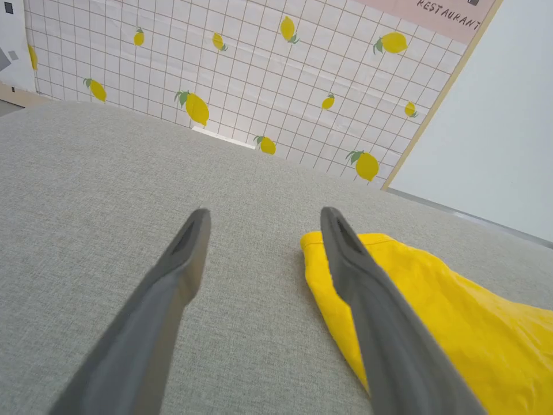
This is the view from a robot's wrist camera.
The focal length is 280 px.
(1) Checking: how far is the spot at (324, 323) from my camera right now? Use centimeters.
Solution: about 21.2 cm
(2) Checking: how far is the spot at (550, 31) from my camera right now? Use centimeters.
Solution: about 85.2 cm
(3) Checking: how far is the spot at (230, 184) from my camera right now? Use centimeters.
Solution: about 31.5 cm
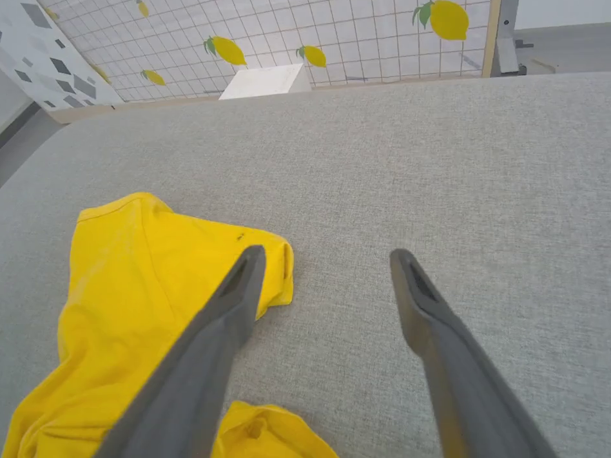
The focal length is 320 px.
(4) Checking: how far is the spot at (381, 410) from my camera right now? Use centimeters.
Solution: about 17.1 cm
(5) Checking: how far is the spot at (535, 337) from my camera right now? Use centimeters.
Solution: about 16.5 cm
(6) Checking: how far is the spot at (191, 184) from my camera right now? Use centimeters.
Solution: about 32.9 cm
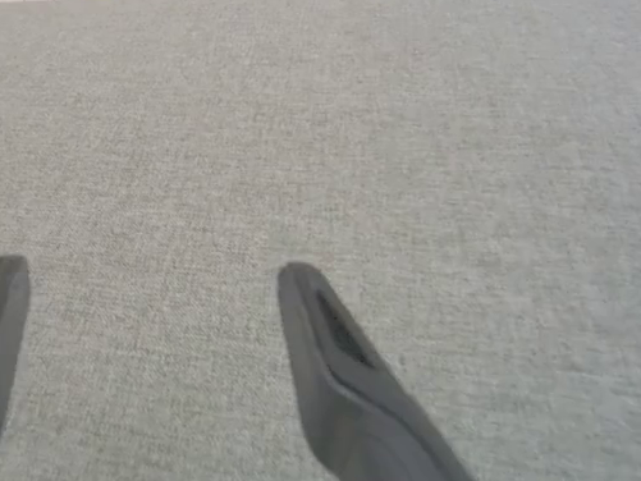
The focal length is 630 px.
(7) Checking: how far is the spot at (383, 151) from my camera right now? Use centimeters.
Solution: about 22.0 cm
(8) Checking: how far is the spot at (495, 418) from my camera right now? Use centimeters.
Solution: about 15.3 cm
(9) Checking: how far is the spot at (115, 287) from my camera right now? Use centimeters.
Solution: about 17.3 cm
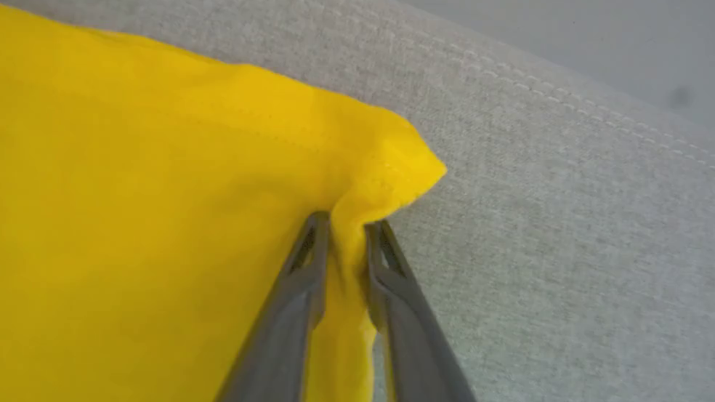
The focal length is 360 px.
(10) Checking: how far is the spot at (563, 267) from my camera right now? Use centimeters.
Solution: about 14.5 cm
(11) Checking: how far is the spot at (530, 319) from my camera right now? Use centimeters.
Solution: about 14.1 cm
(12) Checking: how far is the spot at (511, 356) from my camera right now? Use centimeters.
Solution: about 13.7 cm
